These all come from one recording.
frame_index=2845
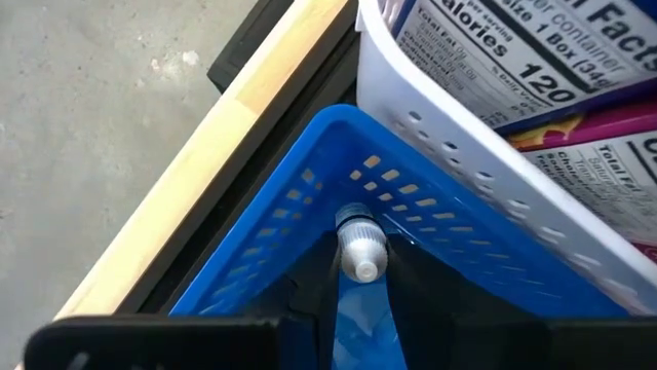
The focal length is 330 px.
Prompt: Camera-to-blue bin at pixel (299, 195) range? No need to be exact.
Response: 4 in.

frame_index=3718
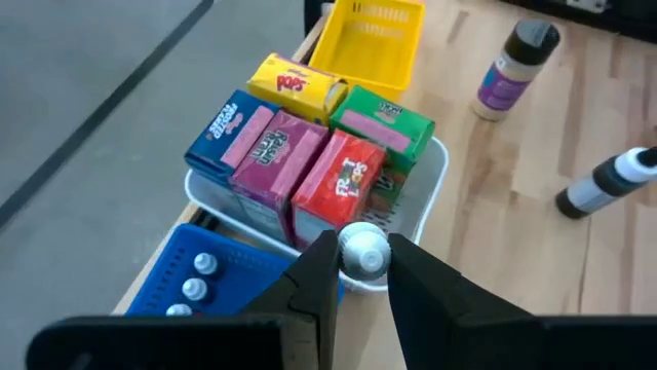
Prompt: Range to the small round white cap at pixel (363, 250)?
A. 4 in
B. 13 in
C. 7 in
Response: A.

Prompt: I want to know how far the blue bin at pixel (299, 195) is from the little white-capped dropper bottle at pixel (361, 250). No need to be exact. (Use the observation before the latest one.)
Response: 1 in.

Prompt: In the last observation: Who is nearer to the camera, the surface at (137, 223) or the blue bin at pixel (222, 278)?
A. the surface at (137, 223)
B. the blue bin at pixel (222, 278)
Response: B.

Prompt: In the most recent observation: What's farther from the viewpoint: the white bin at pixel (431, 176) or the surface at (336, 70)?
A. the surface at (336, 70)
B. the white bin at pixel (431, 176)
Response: A.

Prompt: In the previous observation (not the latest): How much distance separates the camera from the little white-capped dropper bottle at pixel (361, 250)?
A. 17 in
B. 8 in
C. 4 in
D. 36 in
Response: C.

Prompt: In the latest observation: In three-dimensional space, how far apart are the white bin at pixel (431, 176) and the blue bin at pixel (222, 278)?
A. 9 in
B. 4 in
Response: A.

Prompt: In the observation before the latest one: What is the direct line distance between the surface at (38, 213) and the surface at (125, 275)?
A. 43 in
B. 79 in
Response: A.

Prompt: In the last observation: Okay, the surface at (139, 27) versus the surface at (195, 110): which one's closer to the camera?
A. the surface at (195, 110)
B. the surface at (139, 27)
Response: A.

